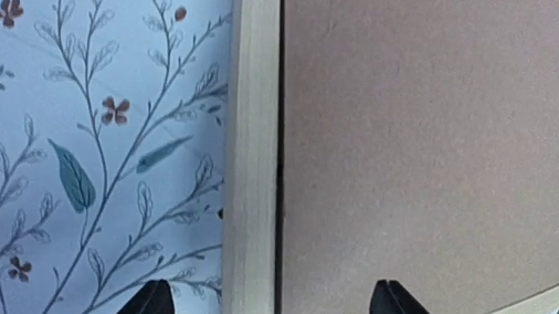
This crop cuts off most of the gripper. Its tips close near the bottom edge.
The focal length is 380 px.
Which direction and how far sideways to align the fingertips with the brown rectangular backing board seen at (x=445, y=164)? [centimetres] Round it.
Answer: right by 9 centimetres
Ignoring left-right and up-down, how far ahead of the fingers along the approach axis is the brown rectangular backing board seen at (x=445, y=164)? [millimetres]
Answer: 91 millimetres
